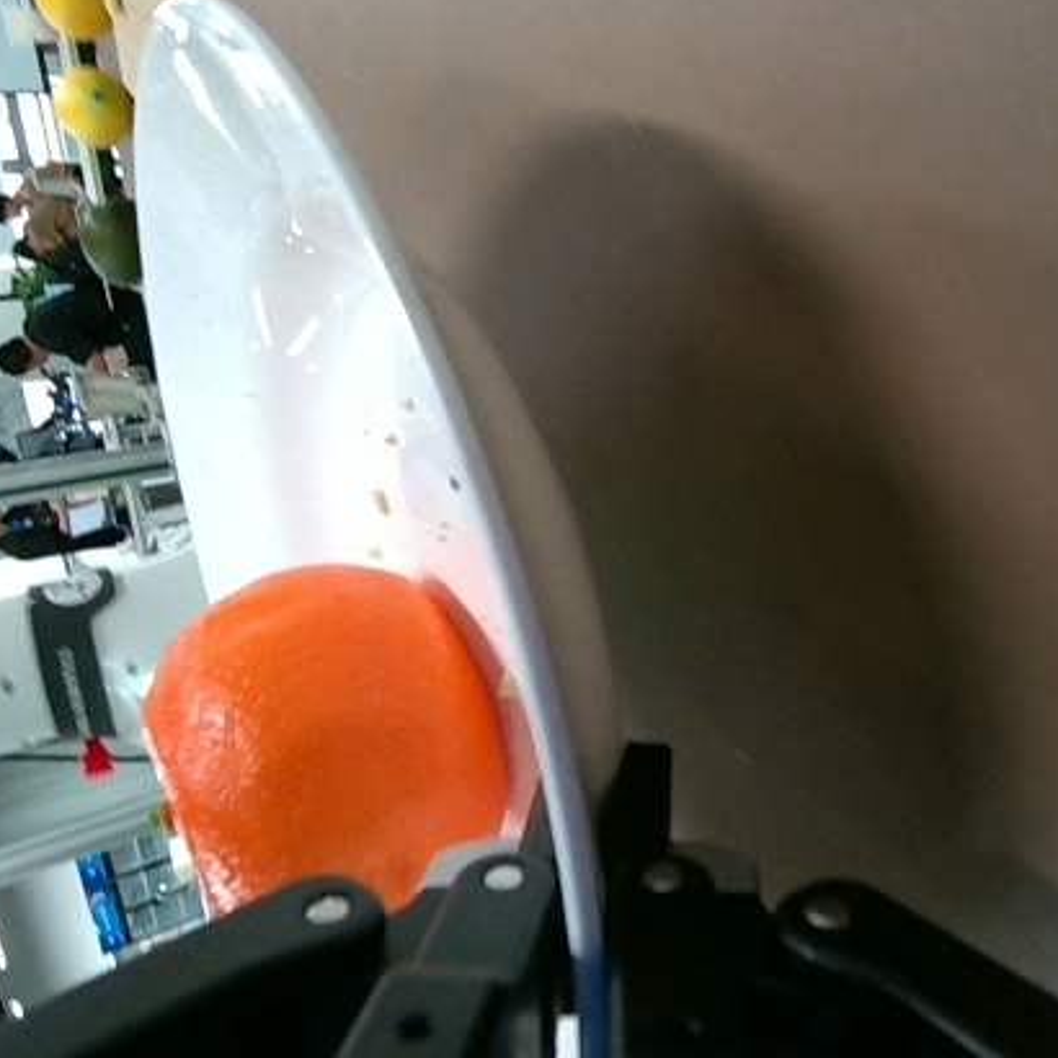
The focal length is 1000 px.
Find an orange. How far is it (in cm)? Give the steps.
Location: (321, 710)
Endpoints: (166, 796), (487, 689)
Size in pixels = sqrt((487 - 166)^2 + (796 - 689)^2) = 338 px
Real size: about 5.7 cm
Distance from the camera = focal length * real size / size in pixels = 1000 * 5.7 / 338 = 16.9 cm
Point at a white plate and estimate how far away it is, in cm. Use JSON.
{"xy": [349, 427], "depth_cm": 22.6}
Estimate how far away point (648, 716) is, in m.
0.21
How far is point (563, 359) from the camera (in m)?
0.21
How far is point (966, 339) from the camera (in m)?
0.12
